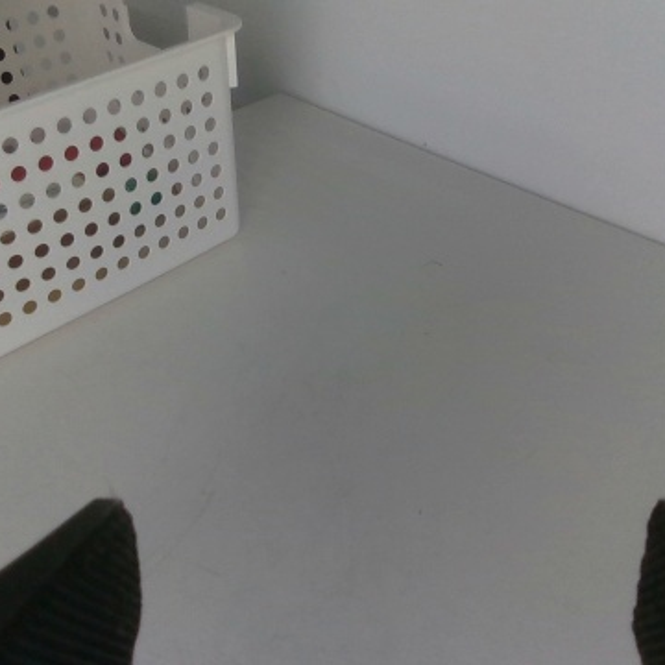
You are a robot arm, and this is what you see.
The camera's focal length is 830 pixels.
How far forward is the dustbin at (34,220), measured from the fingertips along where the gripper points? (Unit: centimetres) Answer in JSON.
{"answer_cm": 34.9}
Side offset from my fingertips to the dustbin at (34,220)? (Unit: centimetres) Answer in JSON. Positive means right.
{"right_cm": -17.8}
